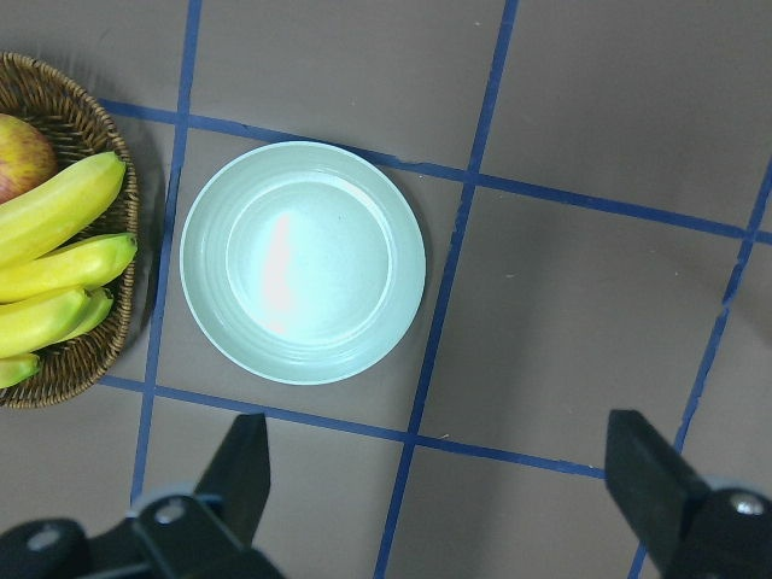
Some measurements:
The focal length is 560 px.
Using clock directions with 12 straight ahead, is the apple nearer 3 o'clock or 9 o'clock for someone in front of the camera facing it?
3 o'clock
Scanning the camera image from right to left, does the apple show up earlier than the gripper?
No
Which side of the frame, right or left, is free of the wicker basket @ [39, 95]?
Right
